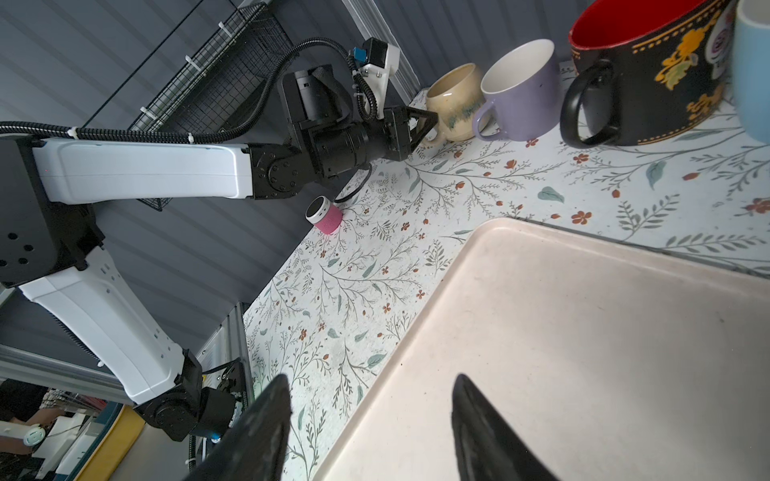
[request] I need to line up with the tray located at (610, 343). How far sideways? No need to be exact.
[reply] That's 7in right.
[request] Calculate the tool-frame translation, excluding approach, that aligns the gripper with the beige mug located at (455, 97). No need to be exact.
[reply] Go 5in right and 3in up.
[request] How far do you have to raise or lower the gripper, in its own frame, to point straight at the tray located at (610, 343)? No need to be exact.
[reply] Move the gripper 3in down.
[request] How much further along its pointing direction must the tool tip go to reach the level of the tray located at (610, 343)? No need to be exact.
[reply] Around 4in forward.
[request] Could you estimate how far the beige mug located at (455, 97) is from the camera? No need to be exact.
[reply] 16in, roughly.
